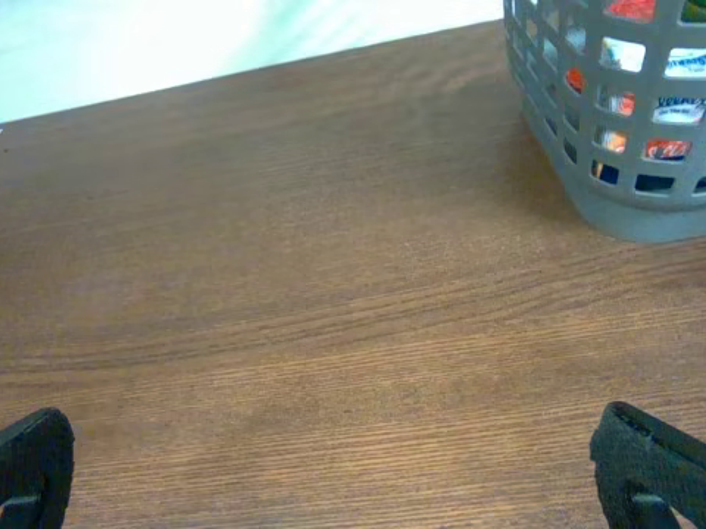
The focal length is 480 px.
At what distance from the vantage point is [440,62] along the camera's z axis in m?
0.50

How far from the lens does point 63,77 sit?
583 millimetres

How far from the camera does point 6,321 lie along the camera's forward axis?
0.35m

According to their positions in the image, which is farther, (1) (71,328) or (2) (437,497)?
(1) (71,328)

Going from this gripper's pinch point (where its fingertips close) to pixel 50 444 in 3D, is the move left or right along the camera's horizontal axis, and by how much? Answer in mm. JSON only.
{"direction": "left", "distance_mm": 49}

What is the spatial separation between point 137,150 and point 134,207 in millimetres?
105

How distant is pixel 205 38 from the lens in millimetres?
559

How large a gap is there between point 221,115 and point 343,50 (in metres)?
0.17

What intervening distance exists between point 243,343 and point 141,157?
11.13 inches

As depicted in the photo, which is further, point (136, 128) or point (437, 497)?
point (136, 128)

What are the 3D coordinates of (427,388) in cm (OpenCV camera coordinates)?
(3.9, 6.5, 25.0)

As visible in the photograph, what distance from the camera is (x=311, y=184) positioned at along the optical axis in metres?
0.39

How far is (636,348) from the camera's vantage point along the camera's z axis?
24.4cm

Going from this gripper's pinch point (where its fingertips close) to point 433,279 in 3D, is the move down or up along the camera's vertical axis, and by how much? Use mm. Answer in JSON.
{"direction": "up", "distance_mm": 24}

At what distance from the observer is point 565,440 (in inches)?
8.65

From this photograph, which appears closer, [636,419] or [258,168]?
[636,419]

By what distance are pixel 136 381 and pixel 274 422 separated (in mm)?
97

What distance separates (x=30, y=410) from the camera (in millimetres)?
287

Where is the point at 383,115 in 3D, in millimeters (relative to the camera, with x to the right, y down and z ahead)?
(28, -141, 450)

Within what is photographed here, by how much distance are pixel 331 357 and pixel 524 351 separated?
0.11 metres

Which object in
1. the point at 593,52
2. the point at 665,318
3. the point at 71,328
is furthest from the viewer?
the point at 71,328

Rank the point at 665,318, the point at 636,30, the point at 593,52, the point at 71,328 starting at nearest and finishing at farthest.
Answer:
1. the point at 636,30
2. the point at 593,52
3. the point at 665,318
4. the point at 71,328

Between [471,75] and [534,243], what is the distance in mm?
241

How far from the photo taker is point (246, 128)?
481 millimetres

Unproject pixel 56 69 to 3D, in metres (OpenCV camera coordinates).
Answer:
(-0.360, -0.237, 0.577)

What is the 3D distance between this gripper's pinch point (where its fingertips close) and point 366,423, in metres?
0.15

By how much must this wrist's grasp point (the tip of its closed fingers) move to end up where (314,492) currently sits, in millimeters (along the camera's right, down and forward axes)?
(-18, 74, 129)
